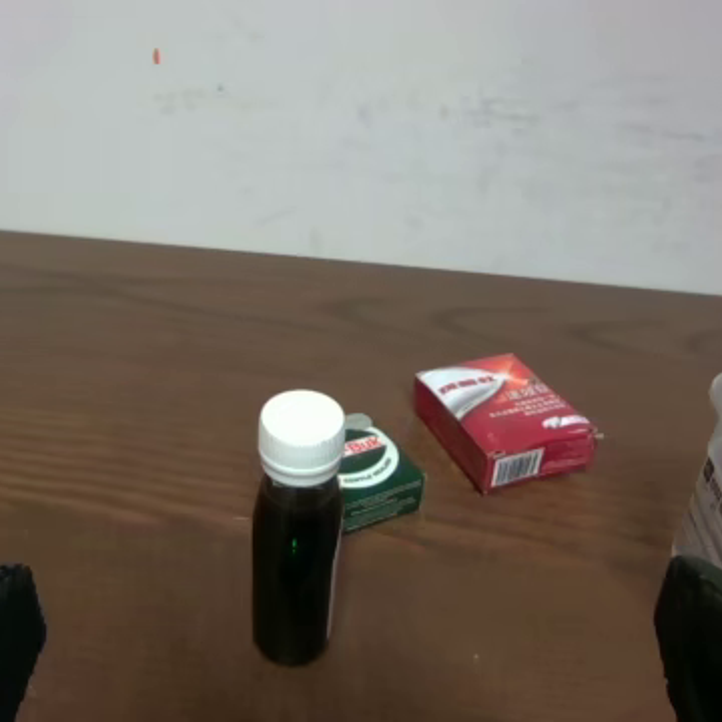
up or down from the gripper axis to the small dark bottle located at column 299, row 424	Down
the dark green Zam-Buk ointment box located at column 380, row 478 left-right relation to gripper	Right
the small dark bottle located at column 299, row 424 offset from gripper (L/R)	10 mm to the left
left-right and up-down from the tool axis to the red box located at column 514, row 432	98 mm to the right and 117 mm down
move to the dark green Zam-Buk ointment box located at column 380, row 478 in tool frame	24 mm to the right, 122 mm down and 194 mm forward
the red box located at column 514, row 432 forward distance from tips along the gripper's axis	229 mm
